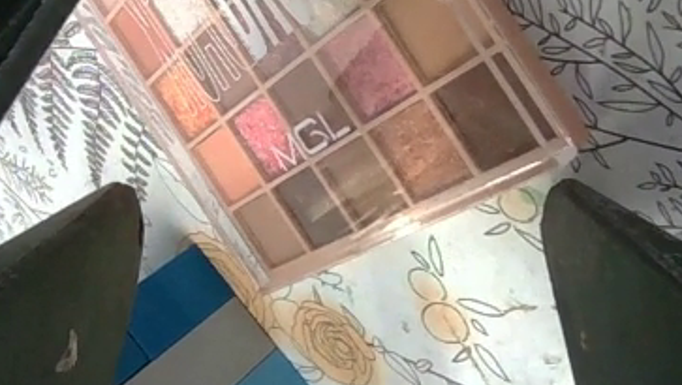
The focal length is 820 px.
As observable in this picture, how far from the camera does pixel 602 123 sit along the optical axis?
0.14m

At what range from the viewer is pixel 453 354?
19.3 cm

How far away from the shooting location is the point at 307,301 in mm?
220

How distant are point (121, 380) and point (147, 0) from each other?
0.10 m

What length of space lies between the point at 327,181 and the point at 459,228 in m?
0.03

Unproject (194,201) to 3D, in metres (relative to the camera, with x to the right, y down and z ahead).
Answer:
(-0.041, 0.002, 0.232)

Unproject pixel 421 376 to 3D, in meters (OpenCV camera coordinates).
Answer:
(0.020, 0.044, 0.205)

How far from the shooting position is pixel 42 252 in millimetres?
107

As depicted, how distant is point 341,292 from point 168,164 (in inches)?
2.48

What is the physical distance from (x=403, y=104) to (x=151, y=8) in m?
0.07

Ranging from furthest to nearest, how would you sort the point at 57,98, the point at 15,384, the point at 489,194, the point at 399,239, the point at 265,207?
the point at 57,98, the point at 265,207, the point at 399,239, the point at 489,194, the point at 15,384

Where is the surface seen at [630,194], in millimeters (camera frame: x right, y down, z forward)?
(51, 0, 143)

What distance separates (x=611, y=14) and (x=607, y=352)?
0.05m

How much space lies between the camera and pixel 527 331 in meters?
0.17

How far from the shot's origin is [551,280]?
14.9cm

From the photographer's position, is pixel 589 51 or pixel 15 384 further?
pixel 589 51

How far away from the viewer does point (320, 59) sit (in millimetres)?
172

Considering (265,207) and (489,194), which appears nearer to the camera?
(489,194)

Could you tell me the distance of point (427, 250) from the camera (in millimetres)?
182

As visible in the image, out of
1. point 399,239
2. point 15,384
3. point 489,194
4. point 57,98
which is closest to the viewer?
point 15,384

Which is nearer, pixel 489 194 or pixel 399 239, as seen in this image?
pixel 489 194

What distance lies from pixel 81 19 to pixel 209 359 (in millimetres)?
100

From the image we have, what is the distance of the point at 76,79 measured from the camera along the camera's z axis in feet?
0.79
